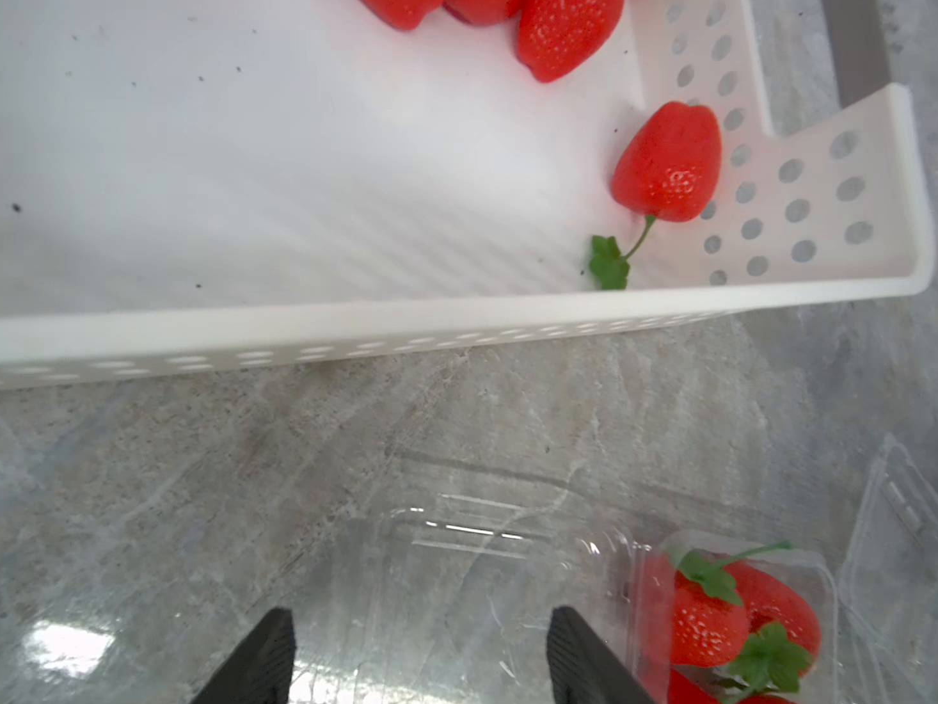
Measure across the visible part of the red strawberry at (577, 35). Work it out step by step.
Actual size ≈ 3.8 cm
Edges: (519, 35), (610, 35)
Apparent size = 610 - 519 = 91 px
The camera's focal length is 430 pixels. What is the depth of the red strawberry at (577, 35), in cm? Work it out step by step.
Distance = focal length * actual size / apparent size = 430 * 3.8 / 91 = 18.0 cm
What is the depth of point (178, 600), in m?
0.13
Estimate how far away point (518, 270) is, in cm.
18.0
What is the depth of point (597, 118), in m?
0.20
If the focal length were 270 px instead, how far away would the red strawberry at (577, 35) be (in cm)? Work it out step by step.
Distance = focal length * actual size / apparent size = 270 * 3.8 / 91 = 11.3 cm
